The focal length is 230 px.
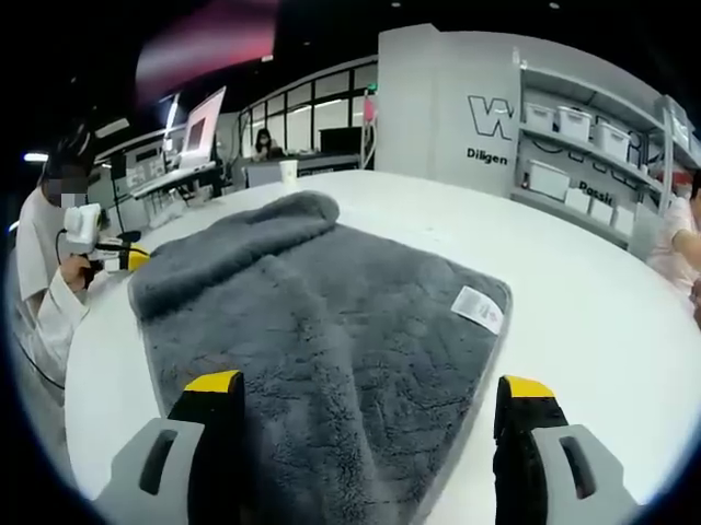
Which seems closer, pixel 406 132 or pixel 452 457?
pixel 452 457

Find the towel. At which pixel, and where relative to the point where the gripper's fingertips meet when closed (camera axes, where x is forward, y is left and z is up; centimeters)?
(318, 317), offset (6.2, 4.9, 1.7)

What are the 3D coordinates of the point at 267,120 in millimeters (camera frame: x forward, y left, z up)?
(4591, 2413, 3844)

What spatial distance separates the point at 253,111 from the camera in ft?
15.49

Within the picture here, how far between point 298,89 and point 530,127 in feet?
14.89

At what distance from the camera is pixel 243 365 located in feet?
0.47

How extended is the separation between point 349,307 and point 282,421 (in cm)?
11.3

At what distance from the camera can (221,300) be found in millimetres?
204

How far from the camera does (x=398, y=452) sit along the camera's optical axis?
9.7 centimetres

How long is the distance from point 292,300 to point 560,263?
43.4 centimetres

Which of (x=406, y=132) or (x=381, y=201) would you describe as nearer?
(x=381, y=201)

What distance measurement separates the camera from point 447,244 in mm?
338

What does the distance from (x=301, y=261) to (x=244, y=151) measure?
6948 millimetres

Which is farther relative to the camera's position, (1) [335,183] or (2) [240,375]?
(1) [335,183]

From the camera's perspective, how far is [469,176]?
2216mm

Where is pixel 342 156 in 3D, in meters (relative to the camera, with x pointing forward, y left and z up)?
(2.539, 0.251, 1.390)

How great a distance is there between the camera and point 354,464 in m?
0.09

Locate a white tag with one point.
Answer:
(479, 308)

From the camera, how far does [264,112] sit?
177.63 inches
